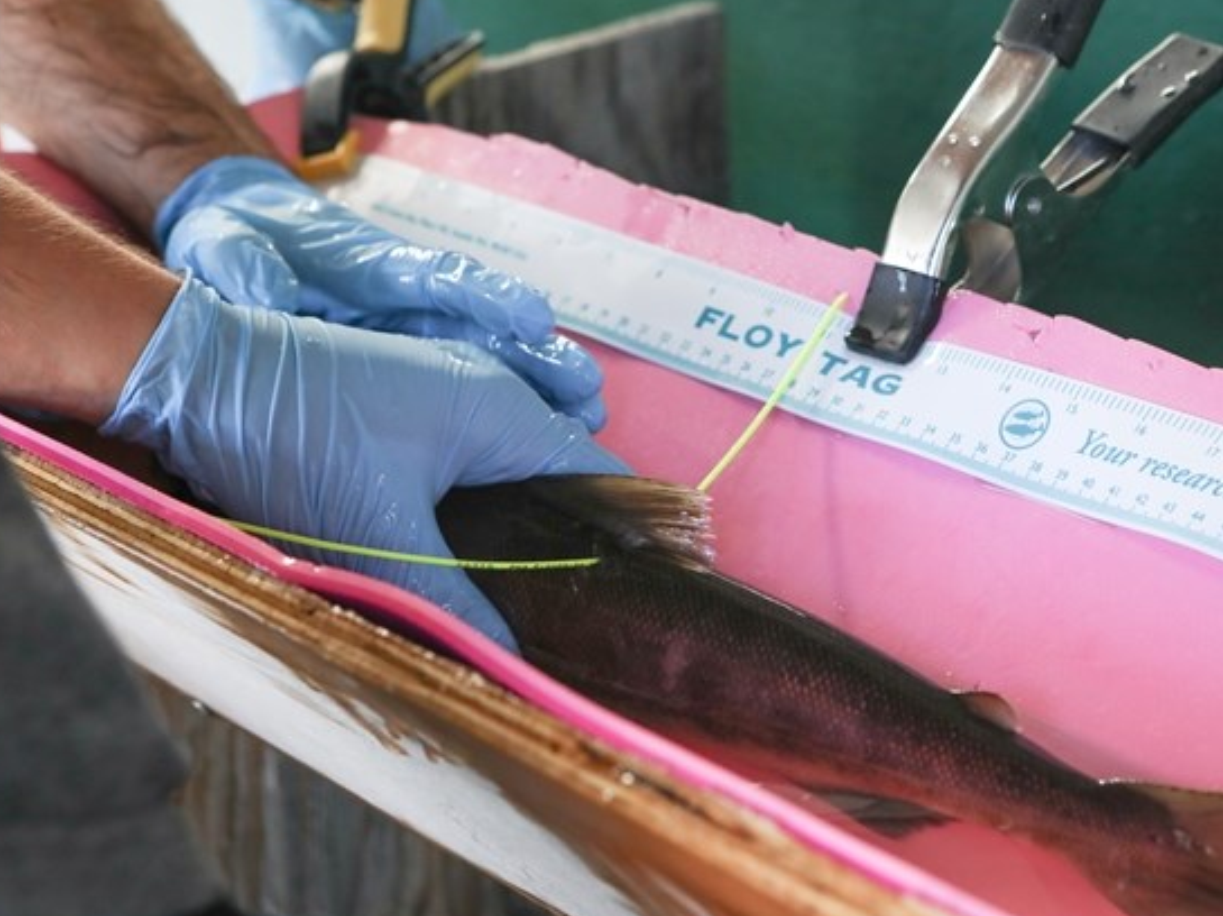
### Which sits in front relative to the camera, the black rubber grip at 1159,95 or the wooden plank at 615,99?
The black rubber grip.

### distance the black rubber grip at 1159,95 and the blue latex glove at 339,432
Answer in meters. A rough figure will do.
0.36 m.

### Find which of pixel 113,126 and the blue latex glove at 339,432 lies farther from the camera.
Pixel 113,126.

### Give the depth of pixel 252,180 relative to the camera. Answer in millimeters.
940 mm.

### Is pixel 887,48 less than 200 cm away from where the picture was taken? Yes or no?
Yes.

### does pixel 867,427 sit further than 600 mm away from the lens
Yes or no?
Yes.

